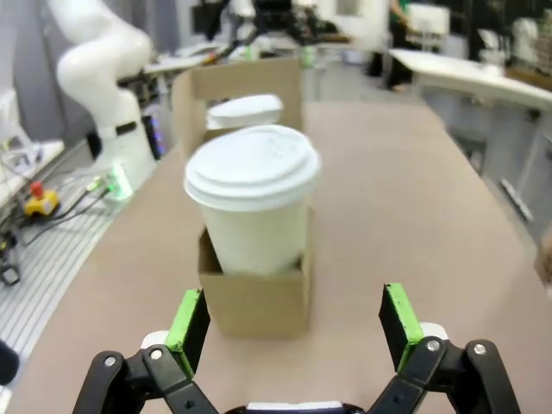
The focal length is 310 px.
1. Teleop here, how wide is the tall white cup so I can set the jaws?
3.3 inches.
2. How far off is the tall white cup from whoever took this picture?
6.9 inches.
